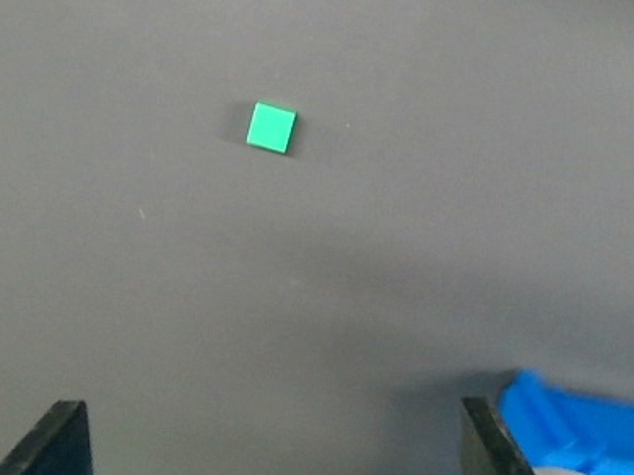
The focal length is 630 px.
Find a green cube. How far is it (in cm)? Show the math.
Pixel: (272, 122)
Endpoints: (265, 149), (276, 108)
Span in pixels = sqrt((276 - 265)^2 + (149 - 108)^2) = 42 px
Physical span ≈ 3.8 cm
Depth = focal length * physical span / span in pixels = 630 * 3.8 / 42 = 57.0 cm
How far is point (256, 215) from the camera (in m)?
0.603
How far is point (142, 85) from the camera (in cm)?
57.5
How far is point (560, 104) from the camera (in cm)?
58.1
